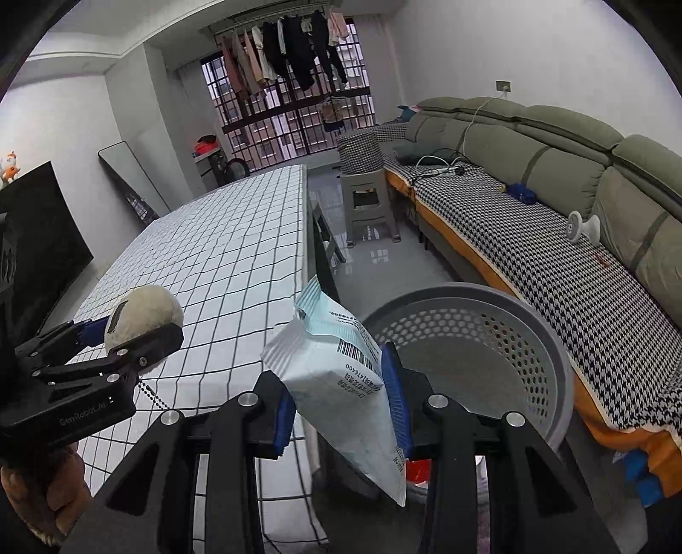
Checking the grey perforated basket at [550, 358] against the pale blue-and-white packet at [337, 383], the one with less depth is the pale blue-and-white packet.
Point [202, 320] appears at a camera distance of 0.33 metres.
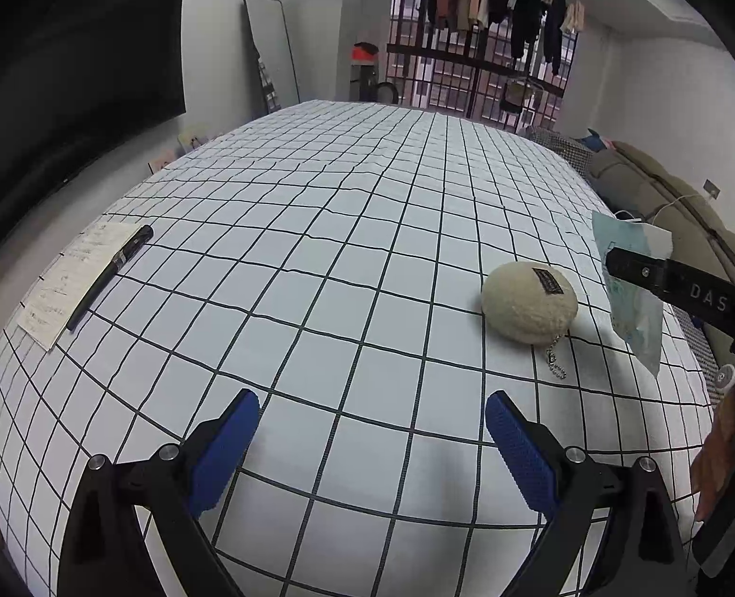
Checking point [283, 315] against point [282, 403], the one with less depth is point [282, 403].
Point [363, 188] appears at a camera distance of 0.32 metres.
